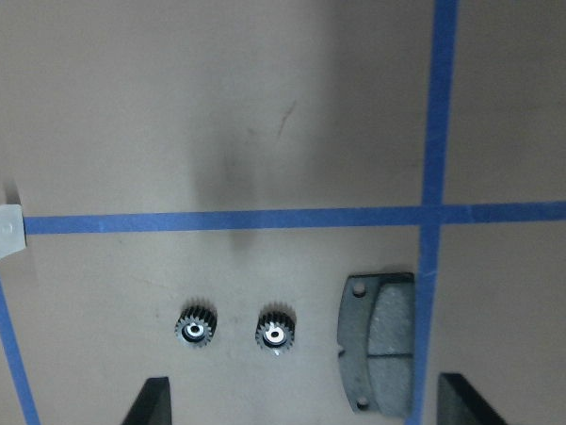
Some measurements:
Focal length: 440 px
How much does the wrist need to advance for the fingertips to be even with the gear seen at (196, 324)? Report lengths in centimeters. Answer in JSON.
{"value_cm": 7.6}

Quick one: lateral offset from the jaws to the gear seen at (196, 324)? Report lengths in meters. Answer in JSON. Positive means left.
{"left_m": 0.051}

